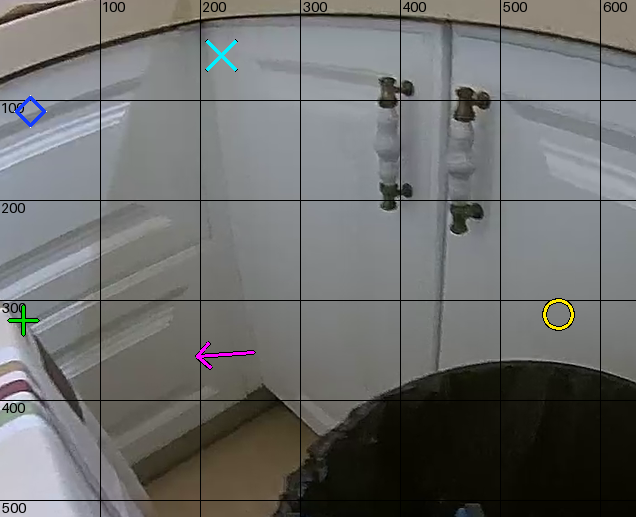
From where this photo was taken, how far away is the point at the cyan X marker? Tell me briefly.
67.1 cm or so.
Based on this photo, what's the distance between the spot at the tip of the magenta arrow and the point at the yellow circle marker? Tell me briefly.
61.7 cm or so.
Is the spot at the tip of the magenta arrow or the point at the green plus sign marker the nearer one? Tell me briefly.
The point at the green plus sign marker, by the look of it.
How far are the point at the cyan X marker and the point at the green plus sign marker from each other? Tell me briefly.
41.9 cm
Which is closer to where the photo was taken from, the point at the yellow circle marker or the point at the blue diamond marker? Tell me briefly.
Closer: the point at the yellow circle marker
